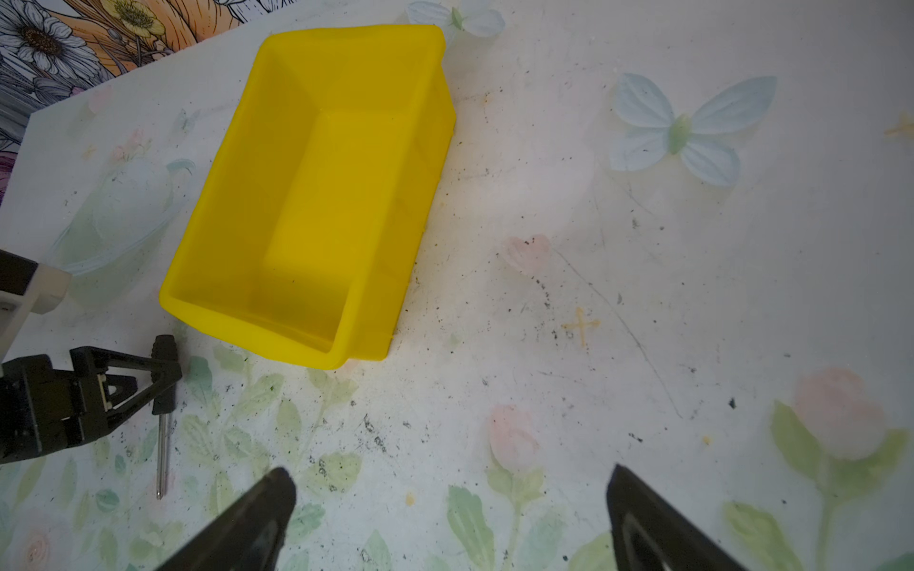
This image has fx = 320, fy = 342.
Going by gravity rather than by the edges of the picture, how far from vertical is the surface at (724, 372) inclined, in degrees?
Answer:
90
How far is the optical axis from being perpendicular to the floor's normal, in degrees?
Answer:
68
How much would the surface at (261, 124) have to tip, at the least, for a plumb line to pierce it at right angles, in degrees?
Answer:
88
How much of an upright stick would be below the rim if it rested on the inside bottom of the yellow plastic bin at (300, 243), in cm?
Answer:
7.3
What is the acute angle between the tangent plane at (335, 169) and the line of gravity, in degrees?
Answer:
89
